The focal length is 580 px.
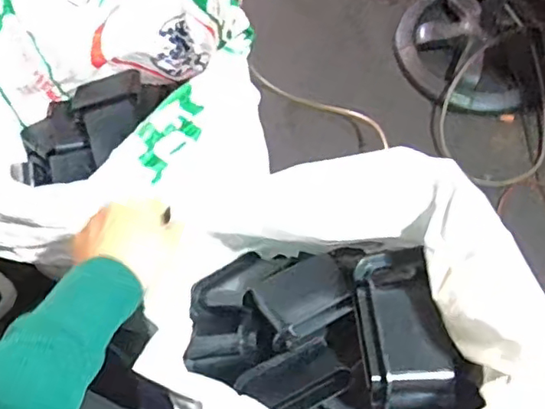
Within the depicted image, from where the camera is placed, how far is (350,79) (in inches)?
57.19

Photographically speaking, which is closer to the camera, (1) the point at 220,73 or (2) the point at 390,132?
(1) the point at 220,73

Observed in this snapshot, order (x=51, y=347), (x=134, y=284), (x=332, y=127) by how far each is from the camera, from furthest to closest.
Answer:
(x=332, y=127) → (x=134, y=284) → (x=51, y=347)

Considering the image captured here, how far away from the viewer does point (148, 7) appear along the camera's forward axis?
782 mm

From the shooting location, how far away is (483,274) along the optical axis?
0.509 metres

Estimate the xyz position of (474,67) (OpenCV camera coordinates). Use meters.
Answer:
(0.463, -0.313, 1.314)

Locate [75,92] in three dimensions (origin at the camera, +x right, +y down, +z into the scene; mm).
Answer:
(-309, -176, 930)

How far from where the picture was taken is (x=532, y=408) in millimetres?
442

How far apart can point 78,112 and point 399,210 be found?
553 millimetres

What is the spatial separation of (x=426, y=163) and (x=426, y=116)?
0.784 m

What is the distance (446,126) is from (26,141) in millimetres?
865

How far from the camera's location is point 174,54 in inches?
33.74

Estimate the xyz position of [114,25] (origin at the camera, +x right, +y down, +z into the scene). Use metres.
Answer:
(-0.211, -0.239, 0.793)

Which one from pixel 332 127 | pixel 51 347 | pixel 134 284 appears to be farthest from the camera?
pixel 332 127

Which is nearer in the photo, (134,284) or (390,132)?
(134,284)

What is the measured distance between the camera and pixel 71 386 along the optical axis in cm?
38.6

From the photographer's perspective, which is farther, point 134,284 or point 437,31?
point 437,31

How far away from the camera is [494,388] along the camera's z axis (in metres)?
0.471

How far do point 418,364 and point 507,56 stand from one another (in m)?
1.161

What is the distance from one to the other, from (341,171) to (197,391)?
26.7 cm

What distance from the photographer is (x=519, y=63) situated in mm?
1448

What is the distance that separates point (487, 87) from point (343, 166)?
2.895 ft

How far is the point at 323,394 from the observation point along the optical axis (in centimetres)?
57.6
